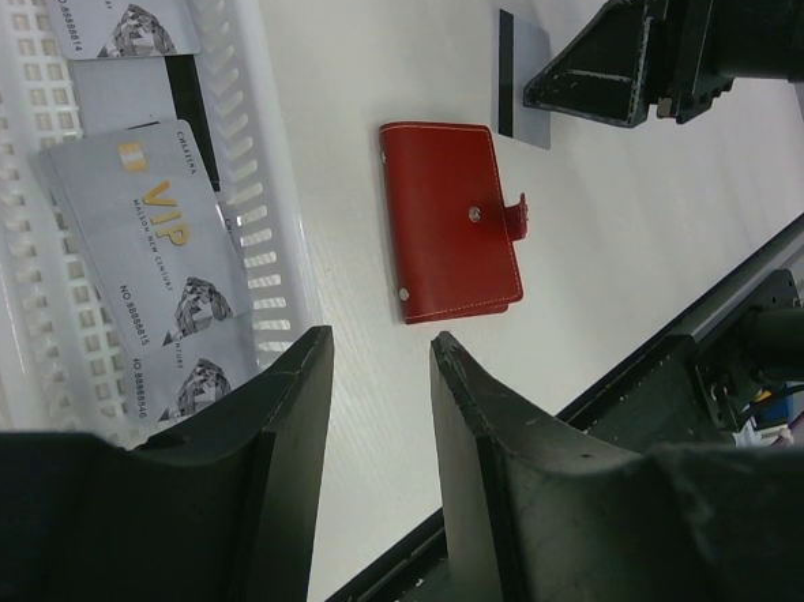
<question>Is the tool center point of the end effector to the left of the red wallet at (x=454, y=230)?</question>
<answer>Yes.</answer>
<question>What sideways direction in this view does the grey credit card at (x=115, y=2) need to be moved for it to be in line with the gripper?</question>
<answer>Right.</answer>
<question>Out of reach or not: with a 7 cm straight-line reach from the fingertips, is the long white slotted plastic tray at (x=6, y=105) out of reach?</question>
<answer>Yes.</answer>
